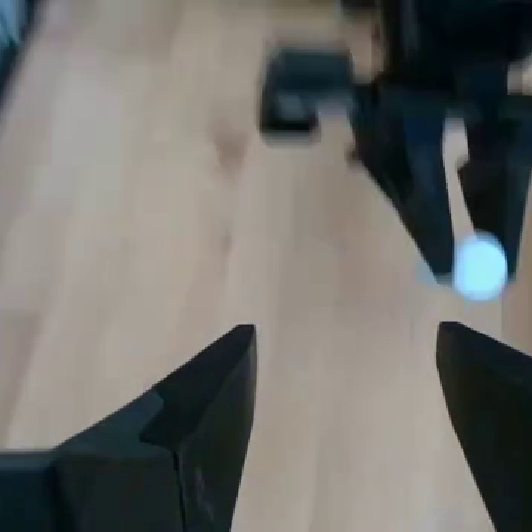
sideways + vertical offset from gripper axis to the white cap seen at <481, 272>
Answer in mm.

65 millimeters right, 24 millimeters down.

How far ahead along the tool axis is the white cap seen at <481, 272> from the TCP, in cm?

10 centimeters.

